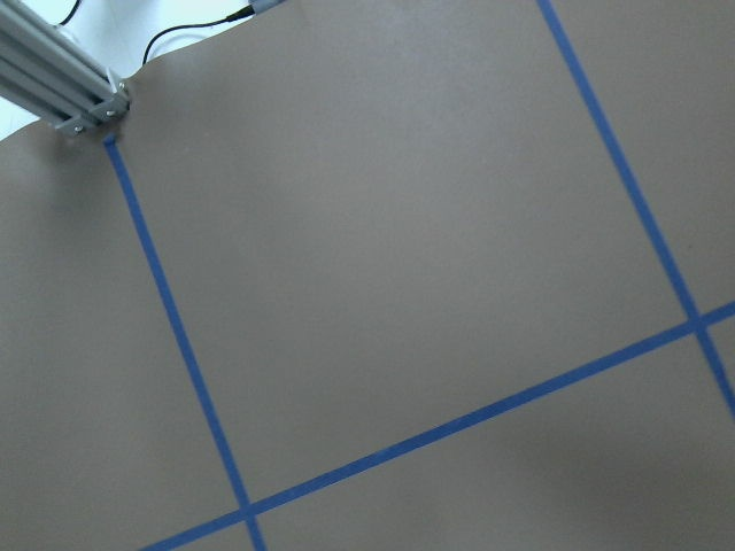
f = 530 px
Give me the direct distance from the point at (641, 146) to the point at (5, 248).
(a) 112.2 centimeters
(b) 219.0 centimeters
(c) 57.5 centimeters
c
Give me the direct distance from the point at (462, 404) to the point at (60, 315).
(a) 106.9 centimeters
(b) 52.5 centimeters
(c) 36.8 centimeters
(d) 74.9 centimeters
c
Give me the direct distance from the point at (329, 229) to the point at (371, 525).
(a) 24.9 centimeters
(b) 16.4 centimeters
a
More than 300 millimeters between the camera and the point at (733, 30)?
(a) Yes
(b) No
a
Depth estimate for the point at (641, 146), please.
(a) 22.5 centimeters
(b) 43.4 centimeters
b
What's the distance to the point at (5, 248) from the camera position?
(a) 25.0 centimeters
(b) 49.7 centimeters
b
